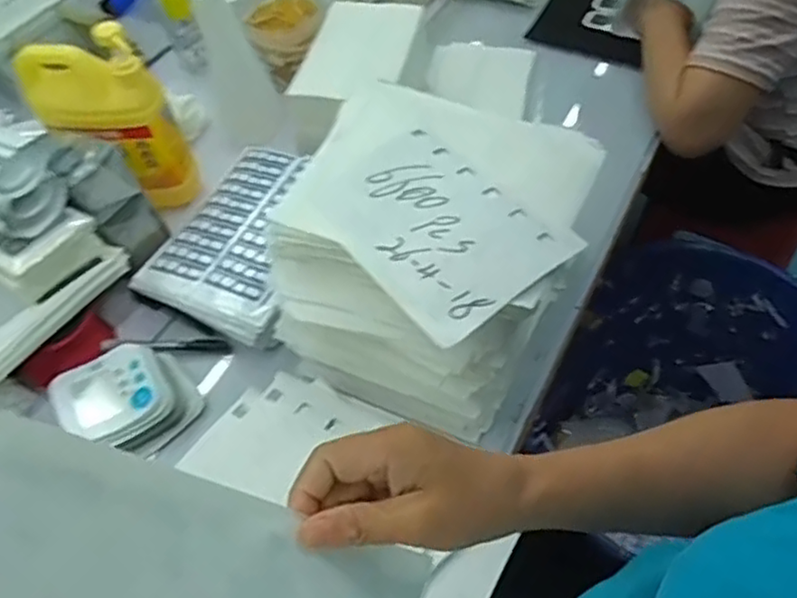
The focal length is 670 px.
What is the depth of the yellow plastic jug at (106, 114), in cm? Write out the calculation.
Opposite edges: (60, 43), (171, 209)
Actual size ≈ 24.6 cm
Size in pixels = √((171 − 60)² + (209 − 43)²) = 200 px
Depth = focal length × actual size ÷ size in pixels = 670 × 24.6 ÷ 200 = 82.4 cm
